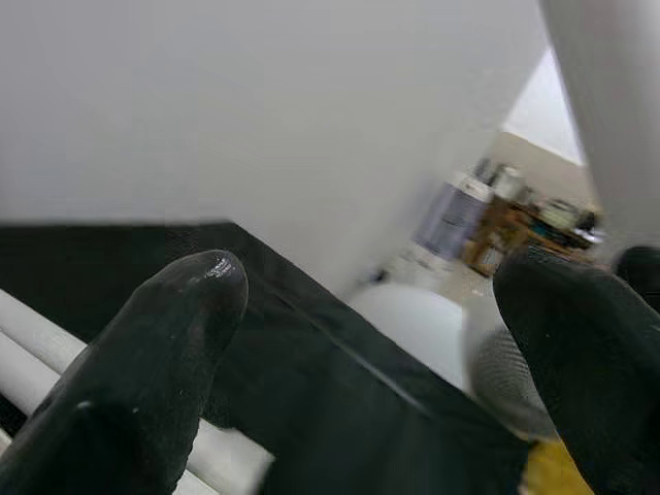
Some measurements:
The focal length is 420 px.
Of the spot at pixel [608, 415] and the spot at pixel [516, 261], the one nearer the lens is the spot at pixel [608, 415].
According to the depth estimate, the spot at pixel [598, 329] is 7 centimetres from the camera.
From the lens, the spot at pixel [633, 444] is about 6 centimetres away.
